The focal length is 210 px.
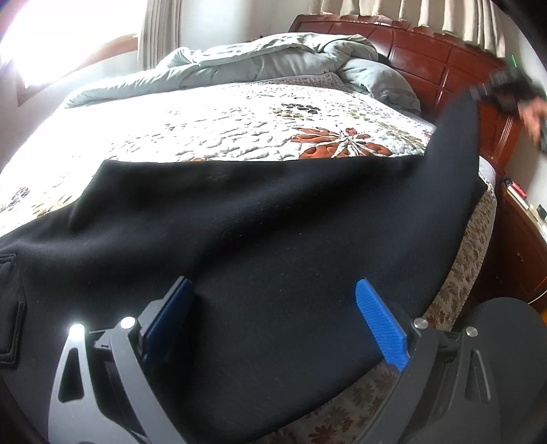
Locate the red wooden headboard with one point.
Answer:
(427, 58)

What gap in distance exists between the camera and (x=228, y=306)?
0.104 metres

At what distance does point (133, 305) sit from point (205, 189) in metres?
0.099

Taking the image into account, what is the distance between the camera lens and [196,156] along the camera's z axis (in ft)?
0.715

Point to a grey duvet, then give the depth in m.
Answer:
(260,68), 0.686 m

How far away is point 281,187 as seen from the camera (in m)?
0.160

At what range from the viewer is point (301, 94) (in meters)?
0.541

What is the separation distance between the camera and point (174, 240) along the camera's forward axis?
0.122 metres

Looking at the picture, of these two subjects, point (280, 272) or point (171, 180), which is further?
point (171, 180)

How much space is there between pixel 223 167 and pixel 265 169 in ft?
0.116

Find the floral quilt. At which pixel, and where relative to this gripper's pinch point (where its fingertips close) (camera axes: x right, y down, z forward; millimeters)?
[222, 126], offset (-79, -182, 155)

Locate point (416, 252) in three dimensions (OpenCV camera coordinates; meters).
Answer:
(0.106, 0.021, 0.131)

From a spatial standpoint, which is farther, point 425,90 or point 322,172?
point 425,90

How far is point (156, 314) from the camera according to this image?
0.236 ft

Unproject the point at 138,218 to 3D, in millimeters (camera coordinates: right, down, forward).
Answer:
(-99, -4, 130)

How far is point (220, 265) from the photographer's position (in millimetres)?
121

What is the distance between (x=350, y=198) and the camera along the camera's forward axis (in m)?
0.167

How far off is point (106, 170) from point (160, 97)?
0.716m

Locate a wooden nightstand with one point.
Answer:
(523, 239)

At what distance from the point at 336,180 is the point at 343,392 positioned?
15.7cm

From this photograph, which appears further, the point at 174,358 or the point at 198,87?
the point at 198,87
